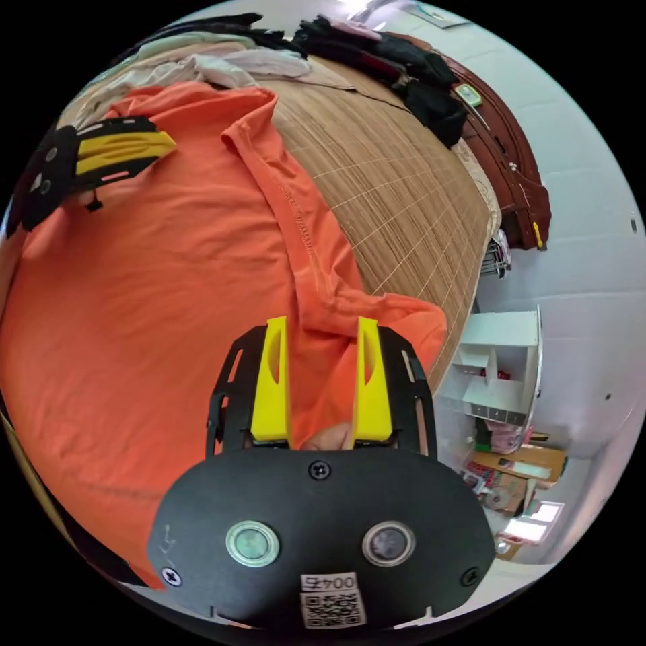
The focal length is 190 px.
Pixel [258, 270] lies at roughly 20.1 cm from the camera.
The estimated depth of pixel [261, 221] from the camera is 20.1 cm.
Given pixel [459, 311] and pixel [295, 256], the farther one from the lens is pixel [459, 311].
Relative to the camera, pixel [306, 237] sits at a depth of 23.0 cm.
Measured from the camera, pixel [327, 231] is 24.4 cm away.
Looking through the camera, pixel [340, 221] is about 26.1 cm away.
